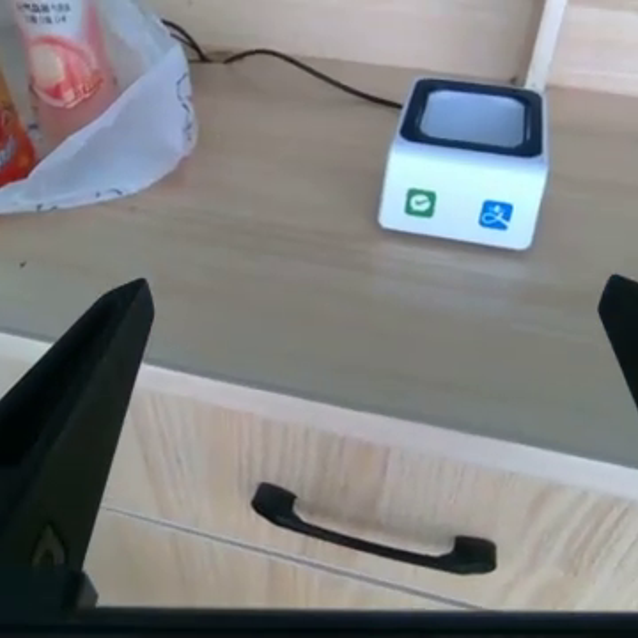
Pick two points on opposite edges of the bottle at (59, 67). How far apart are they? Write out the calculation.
Actual size ≈ 5.5 cm
Edge pixels: (30, 74), (108, 56)
Apparent size = √((108 - 30)² + (74 - 56)²) = 80 px
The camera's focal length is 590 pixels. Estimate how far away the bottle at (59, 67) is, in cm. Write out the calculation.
Distance from the camera = focal length · actual size / apparent size = 590 · 5.5 / 80 = 40.6 cm
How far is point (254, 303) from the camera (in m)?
0.312
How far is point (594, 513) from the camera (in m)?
0.269
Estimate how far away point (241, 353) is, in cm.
28.5
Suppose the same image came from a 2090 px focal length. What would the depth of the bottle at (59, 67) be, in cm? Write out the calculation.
Distance from the camera = focal length · actual size / apparent size = 2090 · 5.5 / 80 = 143.7 cm
